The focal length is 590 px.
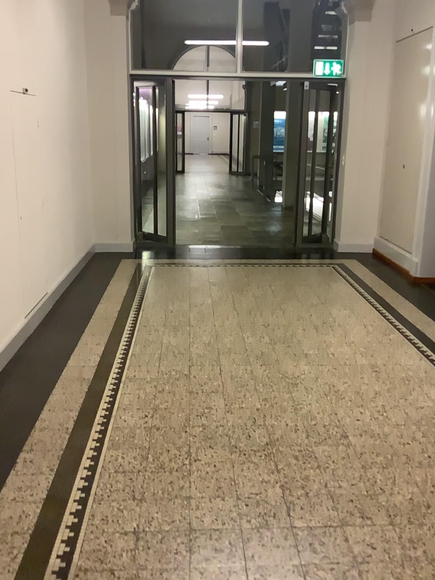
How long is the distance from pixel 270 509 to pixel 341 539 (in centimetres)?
31

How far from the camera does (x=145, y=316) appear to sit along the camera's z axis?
4798 mm

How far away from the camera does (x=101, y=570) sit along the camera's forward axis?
210 centimetres

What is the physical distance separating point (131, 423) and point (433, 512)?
4.93ft

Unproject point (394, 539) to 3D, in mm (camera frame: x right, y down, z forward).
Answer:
(673, 948, 2274)

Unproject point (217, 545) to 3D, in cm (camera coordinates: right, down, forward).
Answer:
(0, 95, 223)

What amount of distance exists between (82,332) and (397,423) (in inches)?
93.2

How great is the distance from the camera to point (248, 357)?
4001mm

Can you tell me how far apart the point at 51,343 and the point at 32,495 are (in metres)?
1.80

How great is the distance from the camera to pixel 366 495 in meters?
2.54

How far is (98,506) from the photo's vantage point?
2439 millimetres

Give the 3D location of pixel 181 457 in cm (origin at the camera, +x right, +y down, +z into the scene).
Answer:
(-17, 78, 280)

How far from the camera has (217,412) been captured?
127 inches

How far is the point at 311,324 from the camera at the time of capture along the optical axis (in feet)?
15.4

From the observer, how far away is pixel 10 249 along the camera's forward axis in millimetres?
3873

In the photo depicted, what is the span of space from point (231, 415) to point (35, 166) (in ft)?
8.29

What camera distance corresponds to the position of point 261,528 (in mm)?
2320
